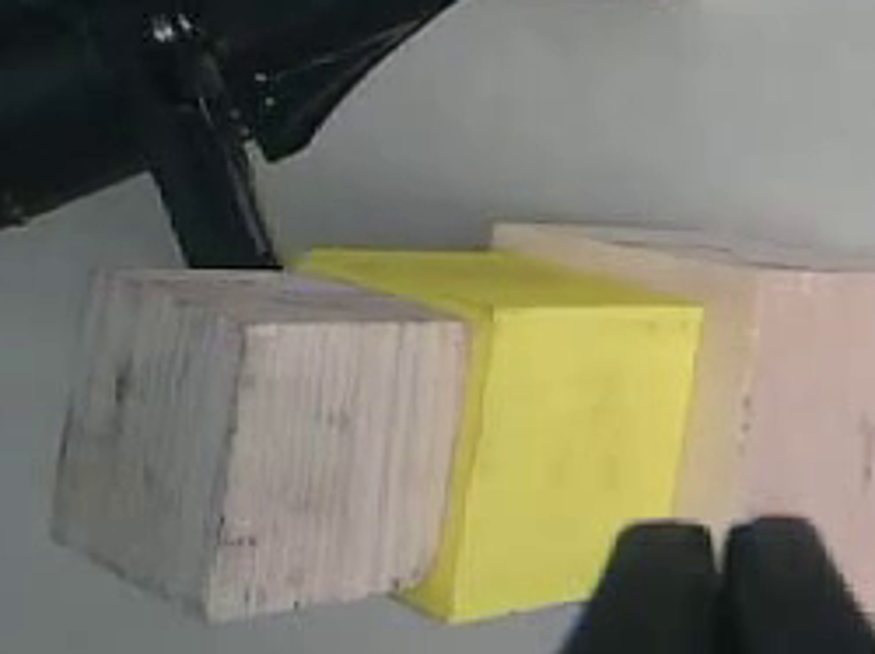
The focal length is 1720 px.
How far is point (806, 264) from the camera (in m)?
0.404
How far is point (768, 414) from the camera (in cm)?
37.5
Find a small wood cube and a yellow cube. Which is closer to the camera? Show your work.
Small wood cube: at (264, 421), depth ≈ 29.7 cm
Yellow cube: at (582, 361), depth ≈ 35.0 cm
Compare the depths: 29.7 < 35.0
Closer to the camera: small wood cube
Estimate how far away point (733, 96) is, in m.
0.473
